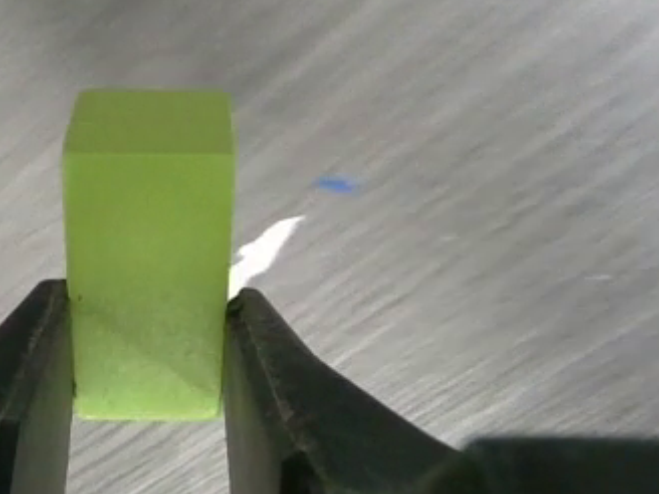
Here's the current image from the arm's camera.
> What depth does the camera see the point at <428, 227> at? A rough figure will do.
Roughly 21 centimetres from the viewpoint.
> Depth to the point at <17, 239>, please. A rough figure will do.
Looks like 20 centimetres.
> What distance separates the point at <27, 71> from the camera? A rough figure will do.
Depth: 18 centimetres.
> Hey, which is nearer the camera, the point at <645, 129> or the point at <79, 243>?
That would be the point at <79, 243>.
